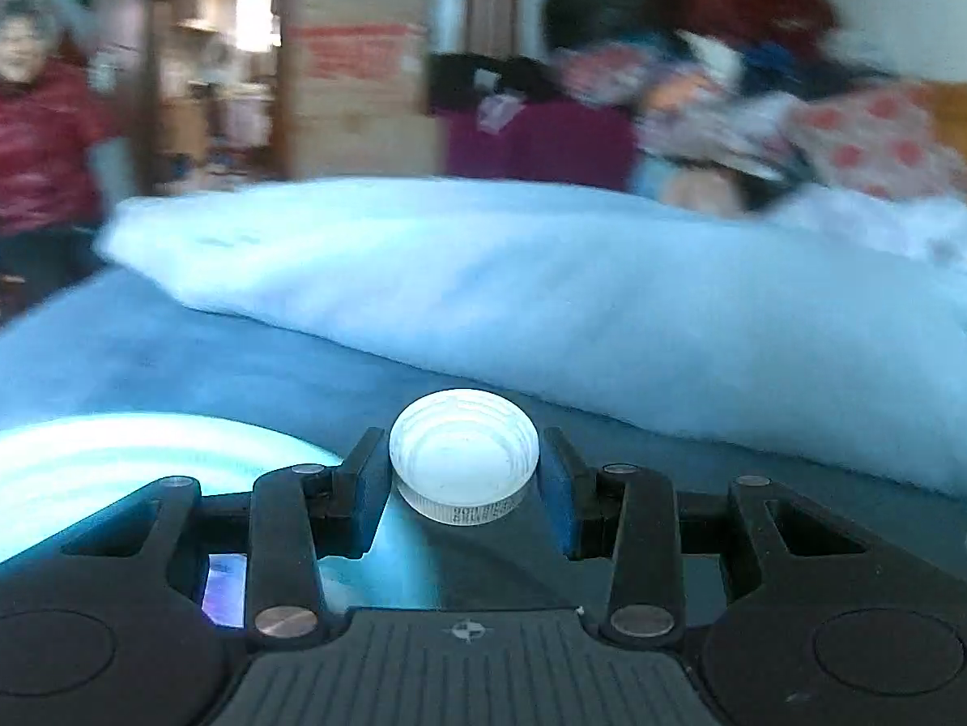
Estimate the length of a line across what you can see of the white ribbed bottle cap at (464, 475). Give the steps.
Real size ≈ 3.3 cm
Edges: (464, 389), (464, 526)
Apparent size = 526 - 389 = 137 px
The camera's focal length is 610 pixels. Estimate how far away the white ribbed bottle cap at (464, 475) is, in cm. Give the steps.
Distance from the camera = focal length · real size / apparent size = 610 · 3.3 / 137 = 14.7 cm
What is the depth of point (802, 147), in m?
1.33
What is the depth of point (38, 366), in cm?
67.1
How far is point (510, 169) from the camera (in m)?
1.66
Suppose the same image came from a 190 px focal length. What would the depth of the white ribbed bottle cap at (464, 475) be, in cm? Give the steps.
Distance from the camera = focal length · real size / apparent size = 190 · 3.3 / 137 = 4.6 cm
